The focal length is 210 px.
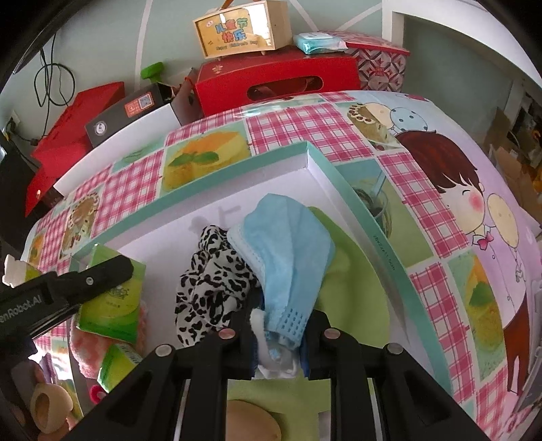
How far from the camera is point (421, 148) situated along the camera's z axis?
0.18 meters

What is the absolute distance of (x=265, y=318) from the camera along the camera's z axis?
82 mm

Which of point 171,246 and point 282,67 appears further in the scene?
point 282,67

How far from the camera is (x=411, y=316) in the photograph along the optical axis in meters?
0.10

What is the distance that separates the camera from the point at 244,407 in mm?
94

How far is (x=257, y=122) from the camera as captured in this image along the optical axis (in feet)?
0.78

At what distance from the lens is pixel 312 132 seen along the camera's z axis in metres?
0.22

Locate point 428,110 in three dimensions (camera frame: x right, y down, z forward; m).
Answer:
(0.250, -0.209, 0.220)

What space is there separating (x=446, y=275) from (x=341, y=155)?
0.15 m

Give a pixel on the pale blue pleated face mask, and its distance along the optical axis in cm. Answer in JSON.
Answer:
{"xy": [287, 258], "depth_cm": 9.1}

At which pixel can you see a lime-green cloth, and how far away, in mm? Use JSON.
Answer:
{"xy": [352, 282], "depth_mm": 122}

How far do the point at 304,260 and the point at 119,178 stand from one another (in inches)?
12.12

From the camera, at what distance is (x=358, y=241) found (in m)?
0.14

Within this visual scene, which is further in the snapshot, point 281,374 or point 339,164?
point 339,164

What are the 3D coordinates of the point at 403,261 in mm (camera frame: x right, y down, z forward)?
(98, 17, 137)

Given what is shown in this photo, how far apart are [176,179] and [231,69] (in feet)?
0.89

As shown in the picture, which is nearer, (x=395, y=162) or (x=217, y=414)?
(x=217, y=414)

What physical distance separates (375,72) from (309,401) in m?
0.62

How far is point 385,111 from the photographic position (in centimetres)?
22.4
